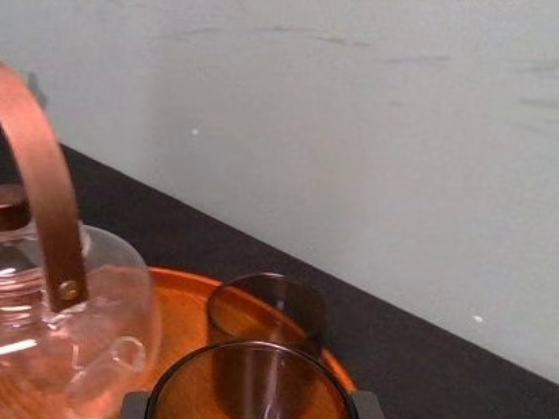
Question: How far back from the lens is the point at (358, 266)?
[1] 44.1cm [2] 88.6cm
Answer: 1

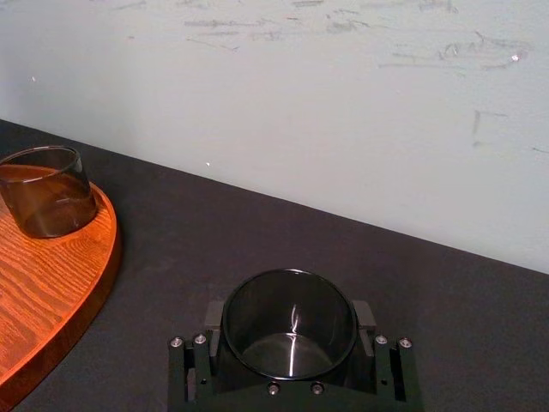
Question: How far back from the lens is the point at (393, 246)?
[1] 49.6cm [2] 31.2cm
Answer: 2

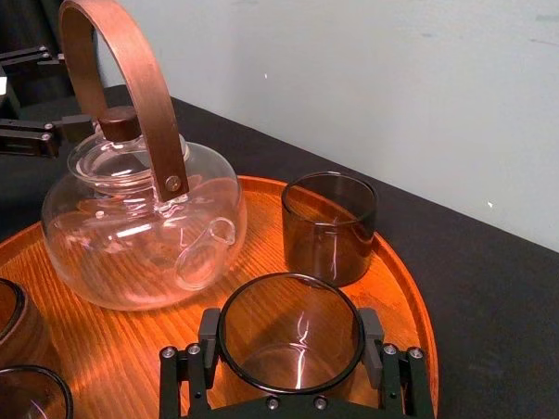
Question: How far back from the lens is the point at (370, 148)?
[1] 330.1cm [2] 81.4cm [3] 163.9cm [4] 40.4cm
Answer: 4

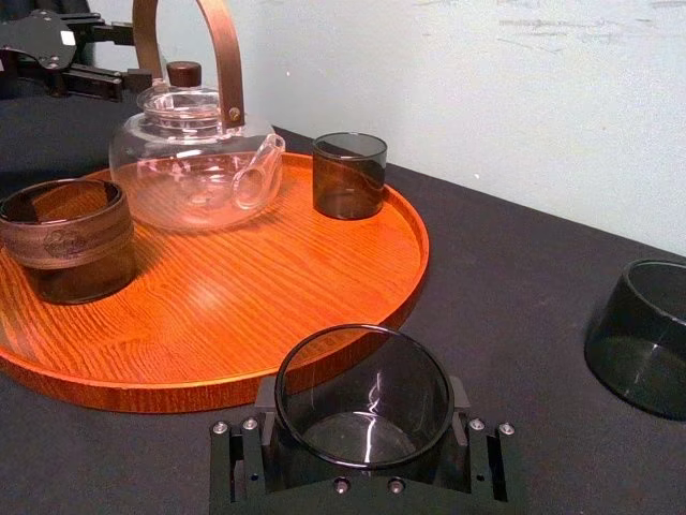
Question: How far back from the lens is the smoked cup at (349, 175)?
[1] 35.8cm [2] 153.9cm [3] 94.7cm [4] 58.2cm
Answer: 1

